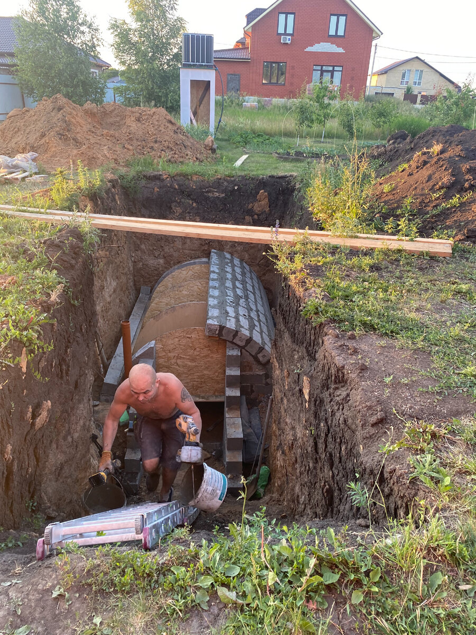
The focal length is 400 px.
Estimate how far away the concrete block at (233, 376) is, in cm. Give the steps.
Opposite edges: (232, 367), (232, 387)
True span ≈ 27.9 cm
Apparent span = 387 − 367 = 20 px
Distance = focal length × true span / apparent span = 400 × 27.9 / 20 = 558.0 cm
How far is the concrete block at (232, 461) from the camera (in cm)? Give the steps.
Opposite edges: (232, 450), (232, 474)
True span ≈ 31.3 cm
Apparent span = 474 − 450 = 24 px
Distance = focal length × true span / apparent span = 400 × 31.3 / 24 = 521.7 cm
